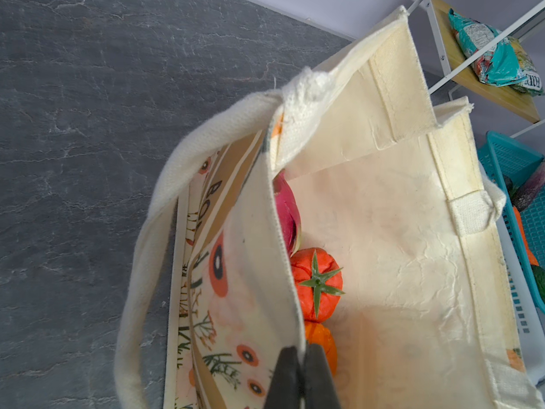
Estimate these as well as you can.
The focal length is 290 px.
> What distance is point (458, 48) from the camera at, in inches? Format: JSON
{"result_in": 19.7}
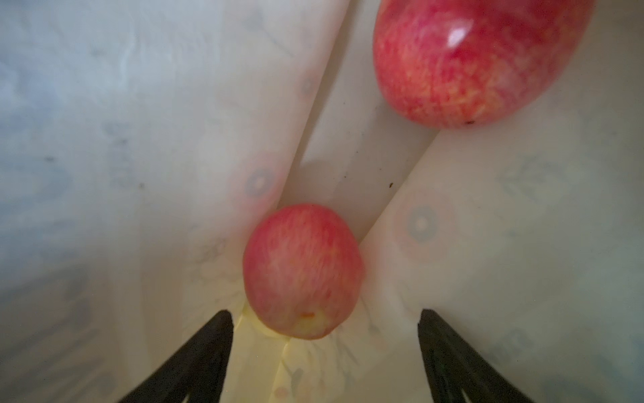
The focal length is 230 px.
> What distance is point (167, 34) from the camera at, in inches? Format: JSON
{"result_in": 2.3}
